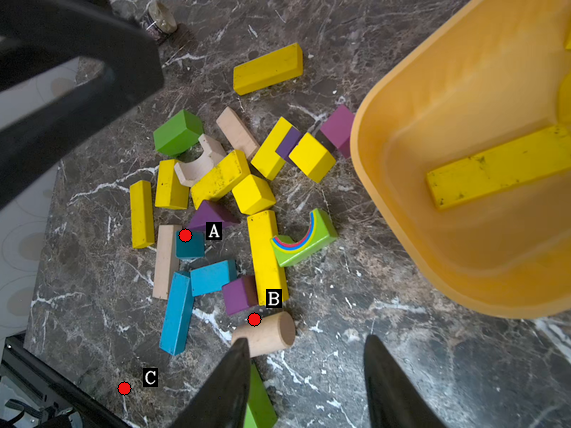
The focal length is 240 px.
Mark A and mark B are 12 cm apart.
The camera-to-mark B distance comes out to 27 cm.
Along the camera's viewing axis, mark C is 36 cm out.
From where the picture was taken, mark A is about 30 cm away.
